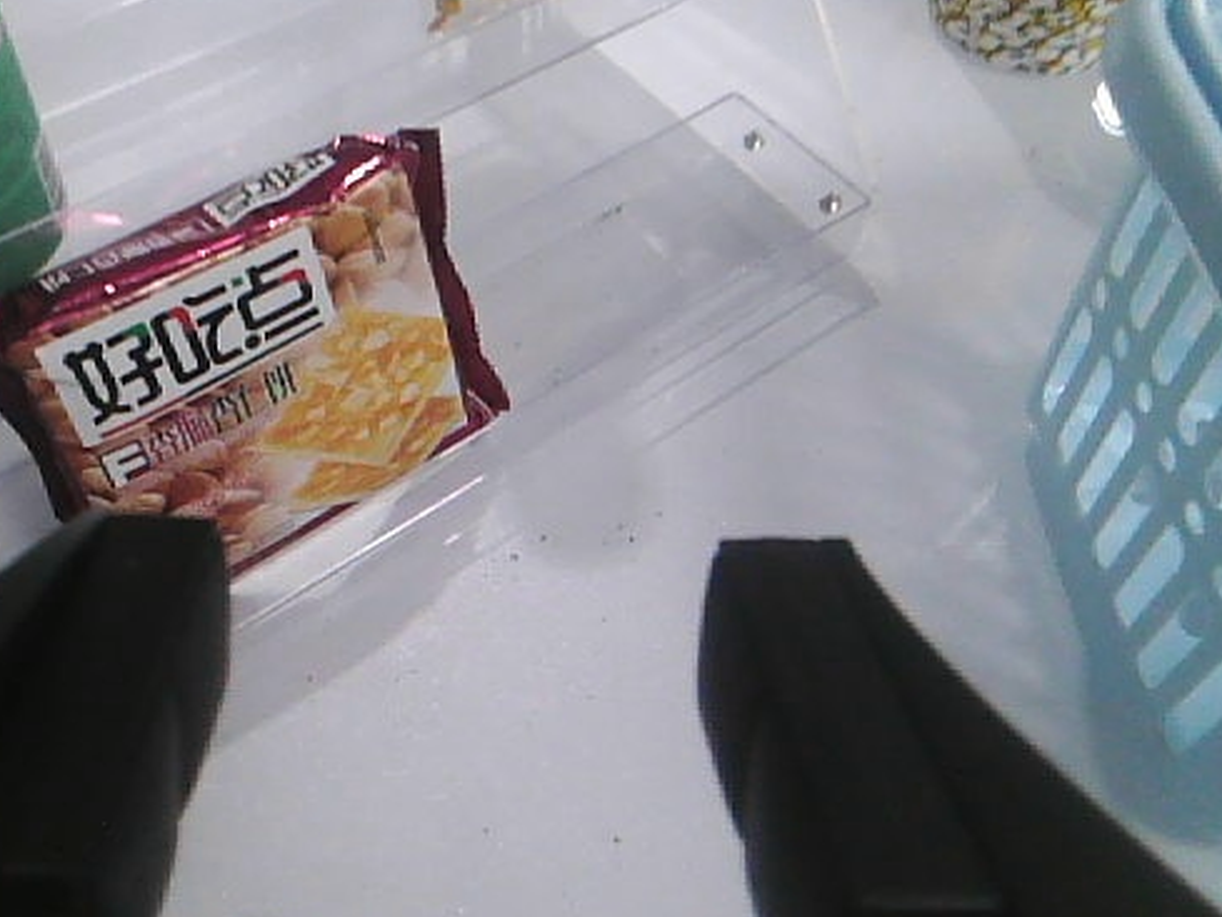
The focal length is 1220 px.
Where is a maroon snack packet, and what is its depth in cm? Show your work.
Position in the image: (258, 358)
Edges: (40, 469), (456, 274)
Size in the image = √((456 − 40)² + (469 − 274)²) = 459 px
True size ≈ 13.5 cm
Depth = focal length × true size ÷ size in the image = 1220 × 13.5 ÷ 459 = 35.9 cm
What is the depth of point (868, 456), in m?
0.44
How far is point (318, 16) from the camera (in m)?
0.58
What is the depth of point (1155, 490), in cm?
35.0
